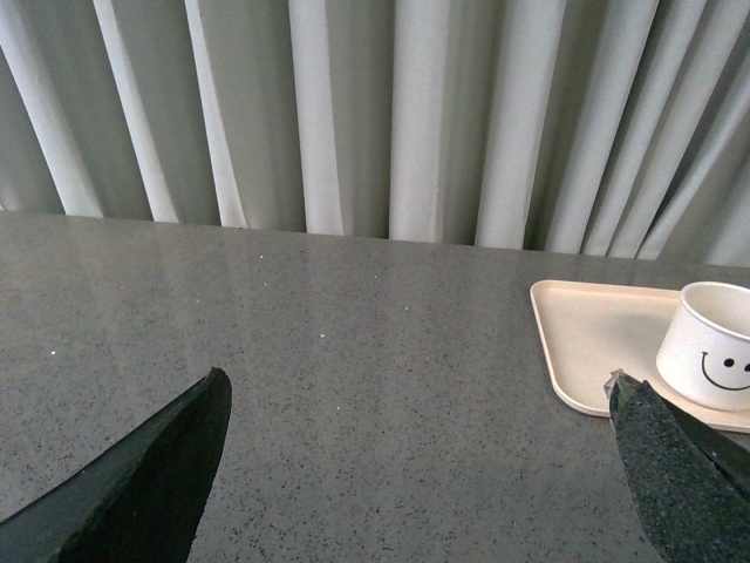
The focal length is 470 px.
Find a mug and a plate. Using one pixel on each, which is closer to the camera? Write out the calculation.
Mug: at (710, 346), depth: about 40.0 cm
Plate: at (585, 341), depth: about 51.0 cm
Compare the depths: 40.0 < 51.0
Closer to the camera: mug
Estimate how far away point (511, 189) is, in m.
0.658
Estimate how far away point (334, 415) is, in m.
0.415
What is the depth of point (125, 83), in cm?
62.3
